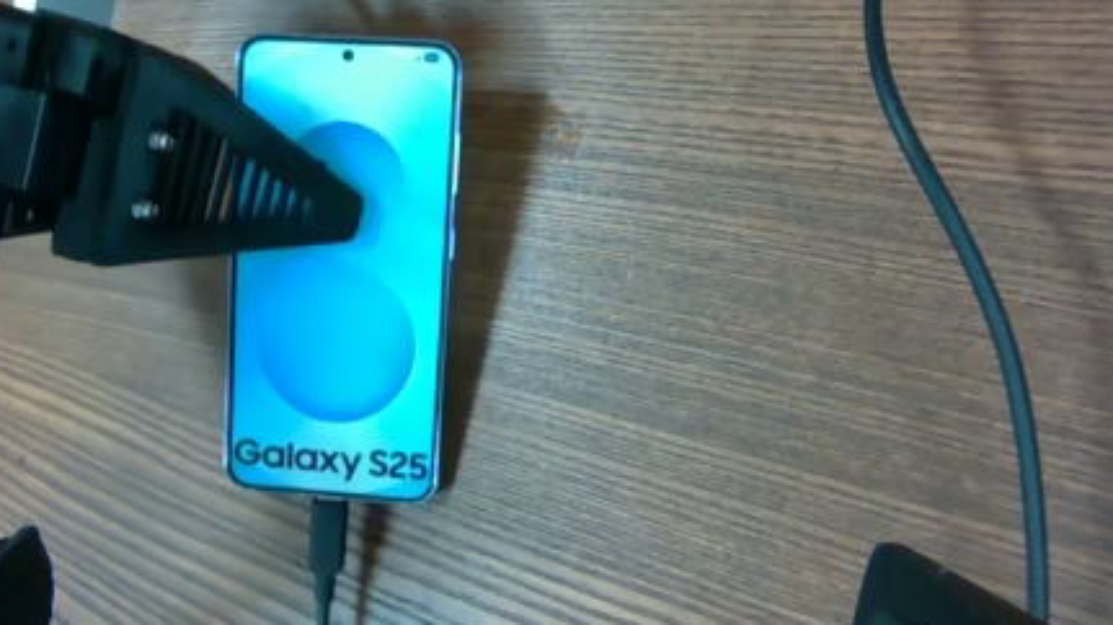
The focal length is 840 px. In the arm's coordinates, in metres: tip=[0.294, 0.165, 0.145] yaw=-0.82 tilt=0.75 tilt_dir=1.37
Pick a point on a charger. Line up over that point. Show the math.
Charger: pixel (329, 541)
Where the gripper would land: (722, 482)
Gap right in the picture ≈ -0.127 m
Gap up in the picture ≈ -0.025 m
Picture right, in the arm's axes = (cos(yaw), sin(yaw)) = (cos(-0.82), sin(-0.82)) = (0.682, -0.731)
Picture up, in the arm's axes = (-sin(yaw), cos(yaw)) = (0.731, 0.682)
Move = gap right × picture right + gap up × picture up = -0.127 × (0.682, -0.731) + (-0.025) × (0.731, 0.682) = (-0.105, 0.076) m
Goal = tip + move = (0.294, 0.165) + (-0.105, 0.076) = (0.189, 0.241) m
Length of the move = √((-0.105)² + 0.076²) = 0.130 m
Lined up before moving (within 0.02 m)? 0.130 ≥ 0.02, so no
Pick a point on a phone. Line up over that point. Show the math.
Phone: pixel (336, 368)
Where the gripper would land: (722, 482)
Gap right in the picture ≈ -0.111 m
Gap up in the picture ≈ 0.032 m
Picture right, in the arm's axes = (cos(yaw), sin(yaw)) = (cos(-0.82), sin(-0.82)) = (0.682, -0.731)
Picture up, in the arm's axes = (-sin(yaw), cos(yaw)) = (0.731, 0.682)
Move = gap right × picture right + gap up × picture up = -0.111 × (0.682, -0.731) + 0.032 × (0.731, 0.682) = (-0.052, 0.103) m
Goal = tip + move = (0.294, 0.165) + (-0.052, 0.103) = (0.242, 0.268) m
Length of the move = √((-0.052)² + 0.103²) = 0.115 m
Lined up before moving (within 0.02 m)? 0.115 ≥ 0.02, so no
